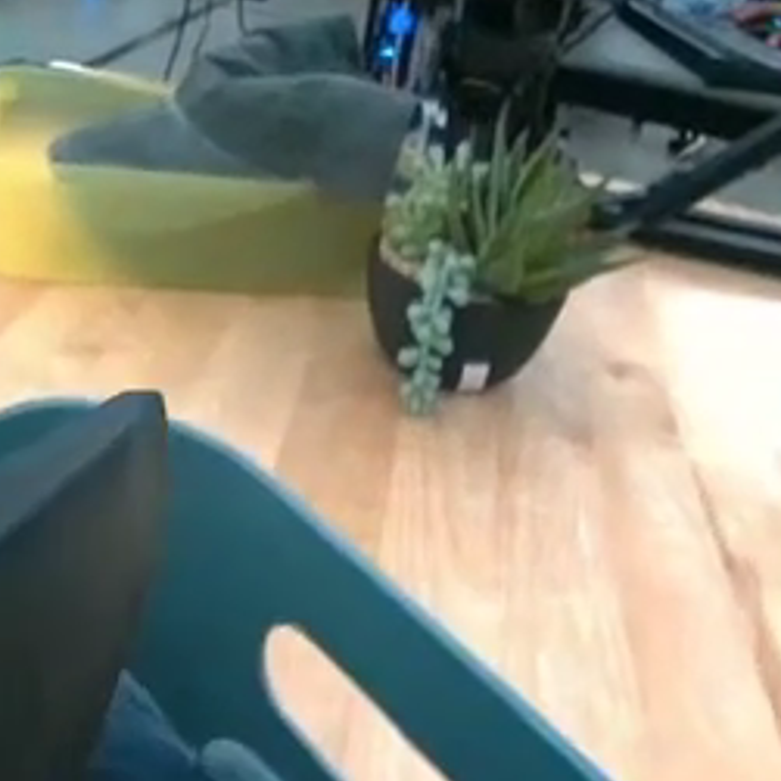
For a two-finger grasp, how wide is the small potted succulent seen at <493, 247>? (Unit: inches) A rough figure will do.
5 inches
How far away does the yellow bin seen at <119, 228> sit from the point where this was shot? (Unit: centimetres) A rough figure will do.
52 centimetres
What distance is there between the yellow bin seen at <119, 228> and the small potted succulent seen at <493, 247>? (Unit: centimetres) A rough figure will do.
20 centimetres
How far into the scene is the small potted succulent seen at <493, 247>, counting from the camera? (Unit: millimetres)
459 millimetres
